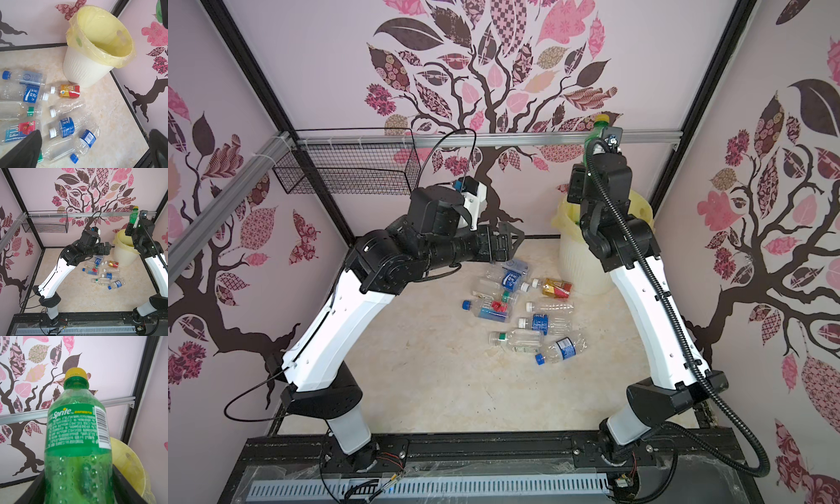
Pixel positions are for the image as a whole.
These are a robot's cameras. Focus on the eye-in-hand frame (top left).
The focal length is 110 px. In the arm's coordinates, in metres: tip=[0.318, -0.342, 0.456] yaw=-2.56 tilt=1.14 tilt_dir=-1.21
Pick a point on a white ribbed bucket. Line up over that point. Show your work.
White ribbed bucket: at (84, 69)
Spot straight below the gripper: (40, 155)
Error right in the image ≈ 0.091 m
Error up in the image ≈ 0.277 m
Image right, in the arm's axes = (cos(yaw), sin(yaw)) = (cos(-2.56), sin(-2.56)) = (-0.836, -0.549)
Image up, in the arm's axes = (-sin(yaw), cos(yaw)) = (0.549, -0.836)
Move = error right × image right + error up × image up = 0.091 × (-0.836, -0.549) + 0.277 × (0.549, -0.836) = (0.076, -0.282) m
Goal = tip + move = (0.318, -0.342) + (0.076, -0.282) = (0.394, -0.624) m
Distance to move = √(0.076² + (-0.282)²) = 0.292 m
Already lined up (within 0.02 m)? 0.292 ≥ 0.02, so no
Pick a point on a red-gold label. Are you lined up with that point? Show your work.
Red-gold label: at (69, 91)
Spot straight below the gripper: (40, 155)
Error right in the image ≈ 0.064 m
Error up in the image ≈ 0.227 m
Image right, in the arm's axes = (cos(yaw), sin(yaw)) = (cos(-2.56), sin(-2.56)) = (-0.836, -0.549)
Image up, in the arm's axes = (-sin(yaw), cos(yaw)) = (0.549, -0.836)
Move = error right × image right + error up × image up = 0.064 × (-0.836, -0.549) + 0.227 × (0.549, -0.836) = (0.071, -0.225) m
Goal = tip + move = (0.318, -0.342) + (0.071, -0.225) = (0.389, -0.567) m
Distance to move = √(0.071² + (-0.225)²) = 0.236 m
Lined up (within 0.02 m)? 0.236 ≥ 0.02, so no
